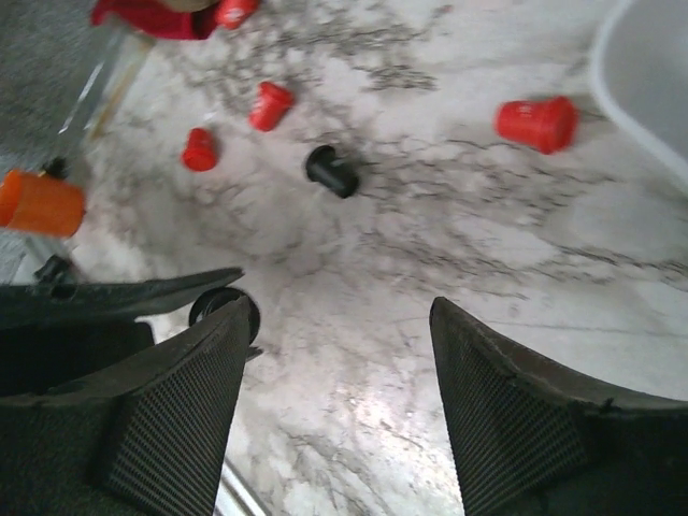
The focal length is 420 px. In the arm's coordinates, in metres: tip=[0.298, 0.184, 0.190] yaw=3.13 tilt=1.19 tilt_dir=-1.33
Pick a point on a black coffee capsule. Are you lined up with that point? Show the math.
Black coffee capsule: at (330, 171)
Going straight down, the gripper lands at: (473, 337)
Error right in the image ≈ -0.099 m
Error up in the image ≈ 0.137 m
Image right, in the arm's axes = (cos(yaw), sin(yaw)) = (cos(3.13), sin(3.13)) = (-1.000, 0.012)
Image up, in the arm's axes = (-sin(yaw), cos(yaw)) = (-0.012, -1.000)
Move = error right * image right + error up * image up = -0.099 * (-1.000, 0.012) + 0.137 * (-0.012, -1.000) = (0.097, -0.138) m
Target = tip + move = (0.298, 0.184) + (0.097, -0.138) = (0.395, 0.046) m
Length of the move = sqrt(0.097^2 + (-0.138)^2) = 0.169 m
Lined up (within 0.02 m)? 0.169 >= 0.02, so no
